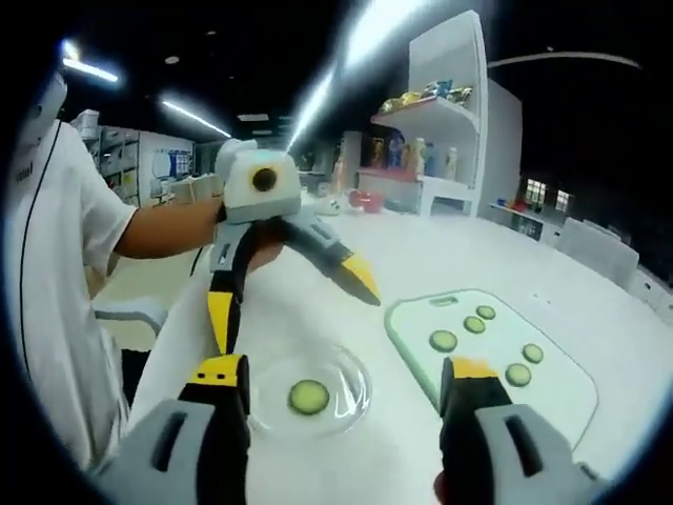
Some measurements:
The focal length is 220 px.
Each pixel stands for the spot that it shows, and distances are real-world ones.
Can you estimate how far point column 190, row 184 is from point column 485, row 304?
Answer: 621.4 centimetres
What depth would a depth sensor at the camera report for point column 422, row 228?
Answer: 68.3 centimetres
Which is the closer of the two, point column 259, row 195 or point column 485, row 304?
Answer: point column 259, row 195
Can you tell how far point column 190, row 184 is from the camera?
Answer: 444.0 centimetres
How far from the camera would you say point column 509, row 387 is?
Answer: 14.2 centimetres
Judge whether point column 425, row 425 lies more than 7.6 centimetres away from the camera.
Answer: yes
